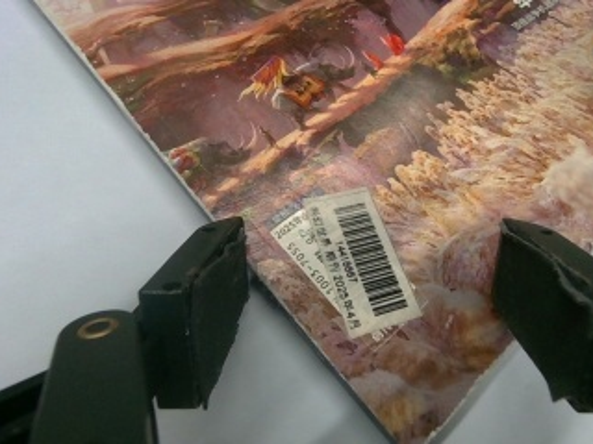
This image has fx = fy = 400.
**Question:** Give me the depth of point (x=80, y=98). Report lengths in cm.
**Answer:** 13.4

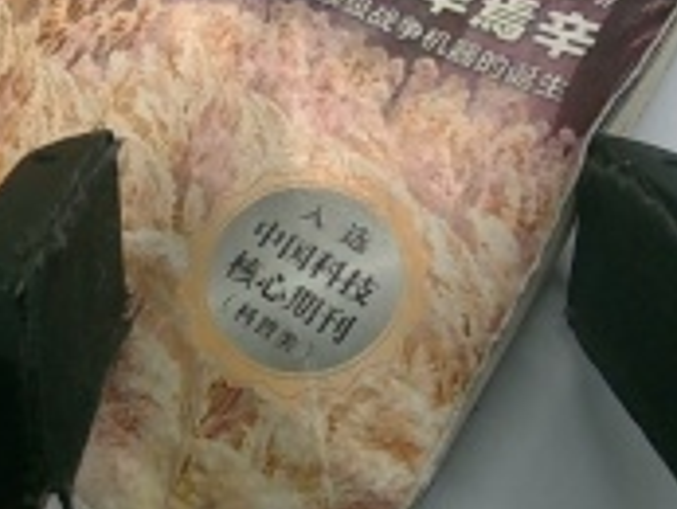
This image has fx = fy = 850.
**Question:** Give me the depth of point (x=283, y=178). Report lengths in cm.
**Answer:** 9.9

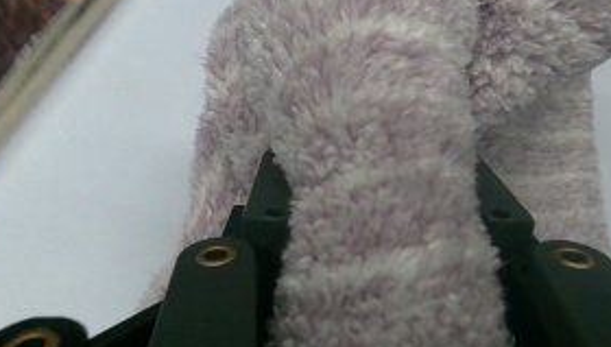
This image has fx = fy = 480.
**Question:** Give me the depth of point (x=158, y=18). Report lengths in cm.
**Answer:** 21.5

